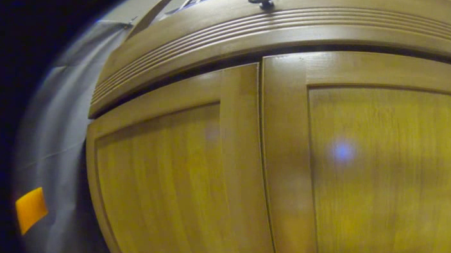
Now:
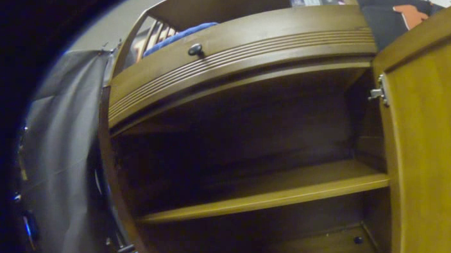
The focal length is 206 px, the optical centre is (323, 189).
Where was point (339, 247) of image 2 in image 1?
out of view
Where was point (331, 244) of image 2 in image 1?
out of view
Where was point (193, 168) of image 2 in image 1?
hidden
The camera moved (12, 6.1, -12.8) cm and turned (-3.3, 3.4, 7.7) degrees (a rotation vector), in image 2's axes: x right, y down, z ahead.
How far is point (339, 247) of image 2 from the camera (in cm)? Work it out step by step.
Match in image 1: out of view, so can't triangulate
Depth: about 61.0 cm
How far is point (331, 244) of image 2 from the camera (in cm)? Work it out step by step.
Match in image 1: out of view, so can't triangulate
Depth: about 63.2 cm
